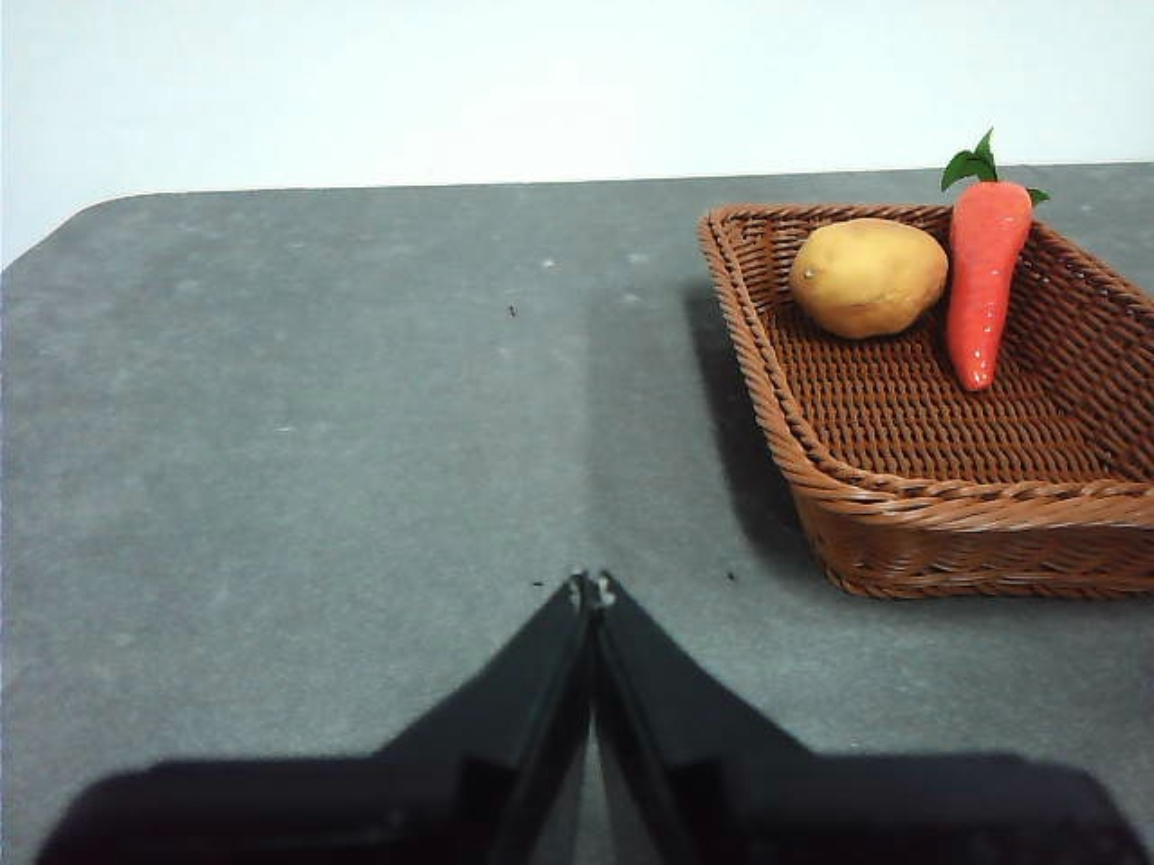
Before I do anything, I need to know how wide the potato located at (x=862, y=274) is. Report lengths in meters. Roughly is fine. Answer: 0.08 m.
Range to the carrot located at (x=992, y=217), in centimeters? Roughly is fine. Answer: 44 cm.
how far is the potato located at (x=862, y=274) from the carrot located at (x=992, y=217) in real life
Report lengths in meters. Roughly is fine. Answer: 0.09 m.
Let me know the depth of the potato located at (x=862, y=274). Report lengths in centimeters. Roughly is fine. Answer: 42 cm.
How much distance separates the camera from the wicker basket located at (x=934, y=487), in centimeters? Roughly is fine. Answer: 26 cm.
